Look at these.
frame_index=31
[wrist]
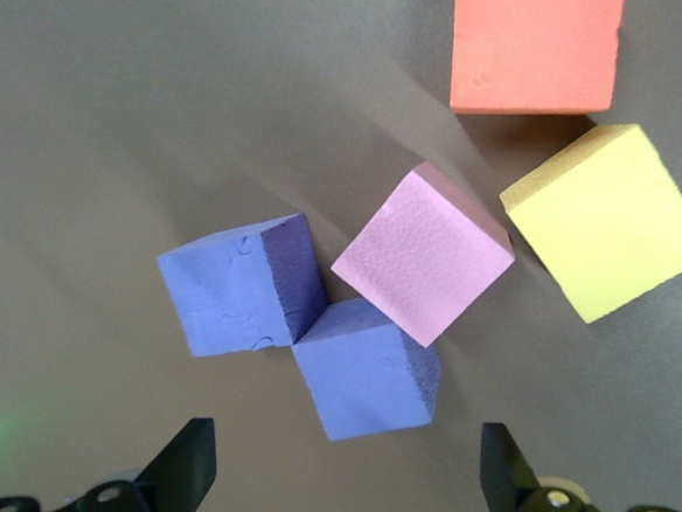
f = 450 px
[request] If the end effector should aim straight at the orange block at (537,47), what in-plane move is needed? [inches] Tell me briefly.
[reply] It needs 2.8 inches right and 5.8 inches up.
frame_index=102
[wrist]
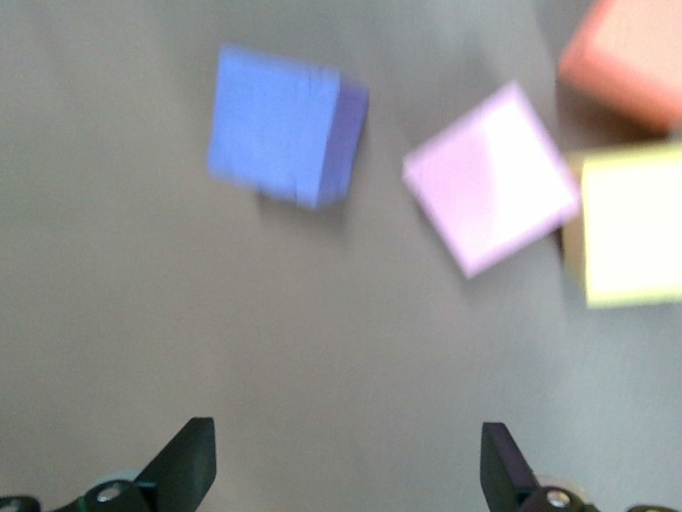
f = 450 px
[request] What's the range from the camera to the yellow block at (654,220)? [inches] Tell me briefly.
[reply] About 7.9 inches from the camera.
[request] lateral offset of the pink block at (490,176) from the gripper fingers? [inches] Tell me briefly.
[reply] Best guess: 2.4 inches right.
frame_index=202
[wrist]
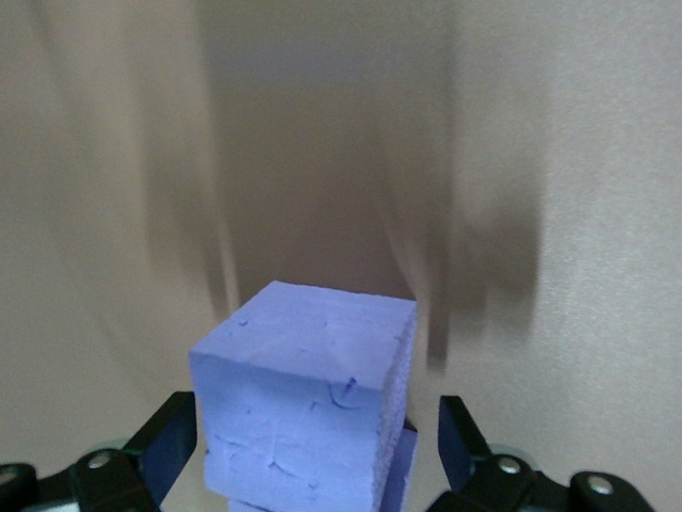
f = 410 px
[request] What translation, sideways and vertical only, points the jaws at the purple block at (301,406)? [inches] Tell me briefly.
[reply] Go 0.1 inches left and 1.0 inches up.
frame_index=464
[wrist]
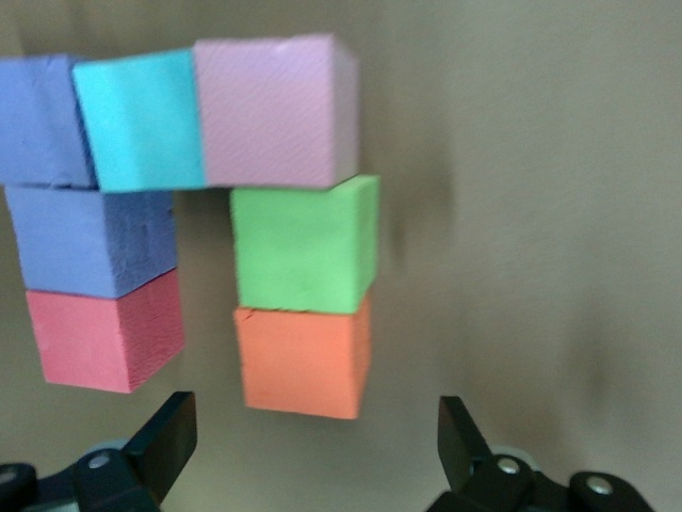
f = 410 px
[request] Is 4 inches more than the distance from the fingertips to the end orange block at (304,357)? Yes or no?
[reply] yes
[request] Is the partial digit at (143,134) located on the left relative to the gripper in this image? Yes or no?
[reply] yes
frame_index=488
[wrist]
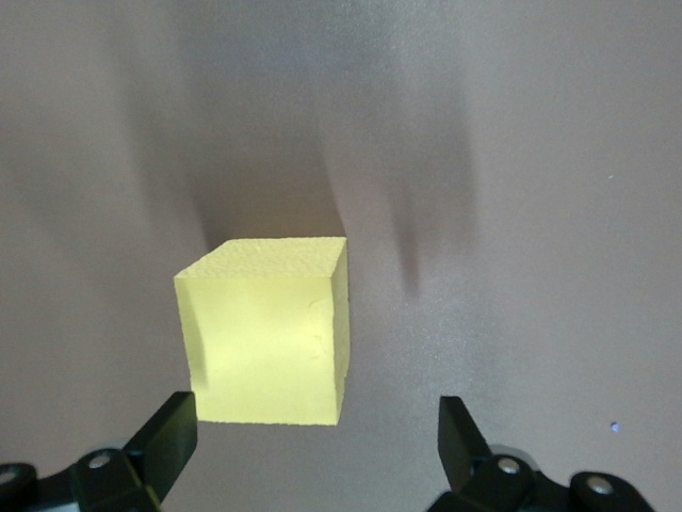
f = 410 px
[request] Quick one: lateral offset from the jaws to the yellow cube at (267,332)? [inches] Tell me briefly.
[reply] It's 0.7 inches left.
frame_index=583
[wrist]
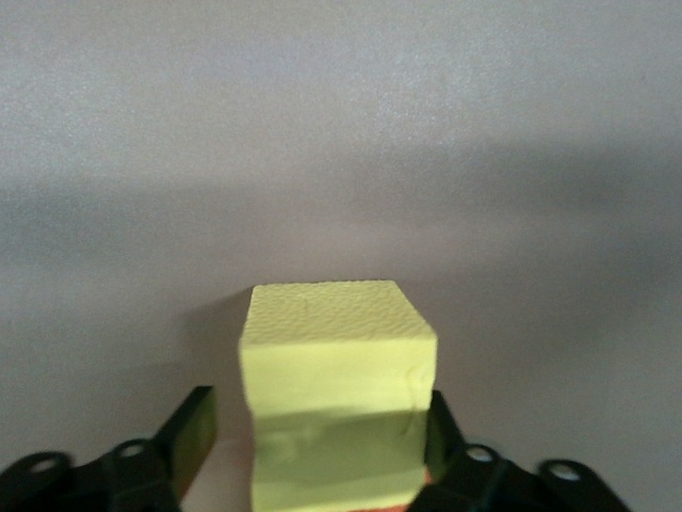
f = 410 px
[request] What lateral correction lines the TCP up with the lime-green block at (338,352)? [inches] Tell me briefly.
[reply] Close to 0.3 inches right.
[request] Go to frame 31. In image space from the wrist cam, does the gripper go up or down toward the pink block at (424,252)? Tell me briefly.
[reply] Shift up.
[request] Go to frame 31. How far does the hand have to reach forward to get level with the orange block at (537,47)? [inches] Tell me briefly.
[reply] 0.8 inches.
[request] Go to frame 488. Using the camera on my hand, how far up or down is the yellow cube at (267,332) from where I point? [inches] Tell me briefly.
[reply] Go 1.4 inches up.
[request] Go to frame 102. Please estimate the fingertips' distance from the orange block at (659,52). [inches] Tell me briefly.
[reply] That's about 7.8 inches.
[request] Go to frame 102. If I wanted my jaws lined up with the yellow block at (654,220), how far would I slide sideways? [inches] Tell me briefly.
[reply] Roughly 5.3 inches right for the yellow block at (654,220).
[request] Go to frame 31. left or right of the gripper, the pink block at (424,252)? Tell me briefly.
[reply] It's right for the pink block at (424,252).
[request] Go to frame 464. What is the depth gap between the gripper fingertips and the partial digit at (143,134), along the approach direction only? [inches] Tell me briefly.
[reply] Something like 1.4 inches.
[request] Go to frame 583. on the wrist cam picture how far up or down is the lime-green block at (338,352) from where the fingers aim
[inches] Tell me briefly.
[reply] Offset is 1.5 inches up.
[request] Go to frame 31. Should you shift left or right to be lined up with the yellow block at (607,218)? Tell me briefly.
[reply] Should be right.
